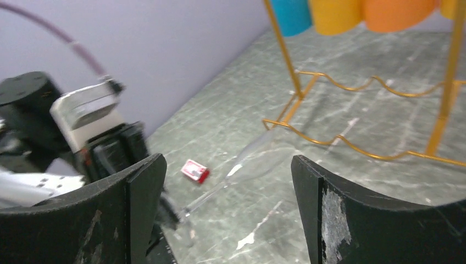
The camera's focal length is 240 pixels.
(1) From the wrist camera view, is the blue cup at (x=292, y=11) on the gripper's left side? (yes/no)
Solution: no
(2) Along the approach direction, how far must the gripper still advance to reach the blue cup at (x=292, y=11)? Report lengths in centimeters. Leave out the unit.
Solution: 31.8
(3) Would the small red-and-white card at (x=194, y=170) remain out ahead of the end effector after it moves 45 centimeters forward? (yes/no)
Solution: no
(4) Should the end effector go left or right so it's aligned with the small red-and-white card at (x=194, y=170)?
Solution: left
